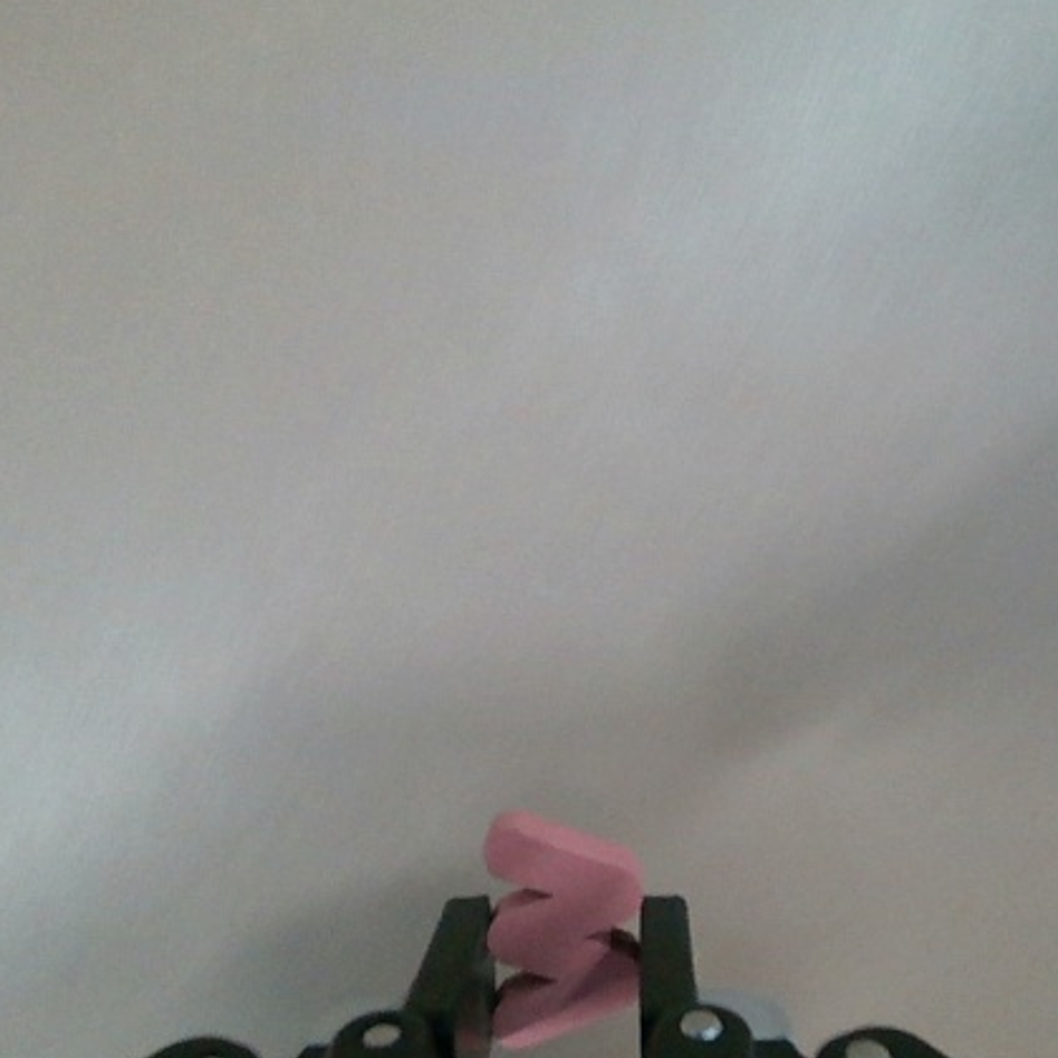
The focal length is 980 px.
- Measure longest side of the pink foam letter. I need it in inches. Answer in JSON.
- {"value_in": 1.3}
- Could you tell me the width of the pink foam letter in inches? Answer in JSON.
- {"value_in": 0.8}
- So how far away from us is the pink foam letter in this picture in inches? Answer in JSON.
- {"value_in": 5.8}
